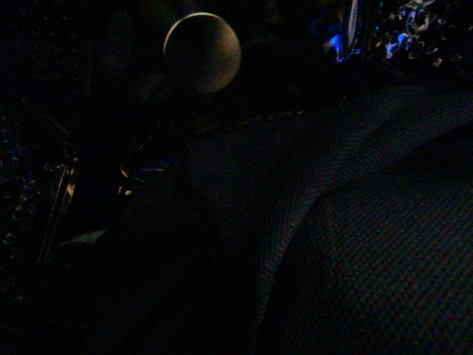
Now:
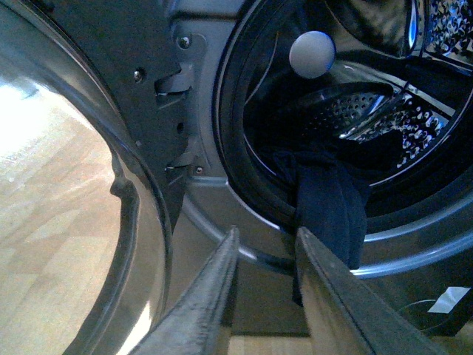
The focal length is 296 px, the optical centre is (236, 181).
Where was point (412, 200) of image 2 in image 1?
out of view
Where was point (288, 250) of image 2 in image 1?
out of view
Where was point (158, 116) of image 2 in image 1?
out of view
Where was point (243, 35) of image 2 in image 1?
out of view
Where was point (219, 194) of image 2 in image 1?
out of view
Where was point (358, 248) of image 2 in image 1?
out of view
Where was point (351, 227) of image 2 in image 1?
out of view
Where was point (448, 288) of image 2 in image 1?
out of view
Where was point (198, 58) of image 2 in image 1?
out of view
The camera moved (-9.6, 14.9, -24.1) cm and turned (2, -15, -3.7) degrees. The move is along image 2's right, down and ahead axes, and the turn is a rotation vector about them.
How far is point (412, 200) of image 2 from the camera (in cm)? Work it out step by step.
Match in image 1: out of view, so can't triangulate
Estimated depth ≈ 44.4 cm
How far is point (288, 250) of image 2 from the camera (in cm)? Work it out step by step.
Match in image 1: out of view, so can't triangulate
Estimated depth ≈ 45.4 cm
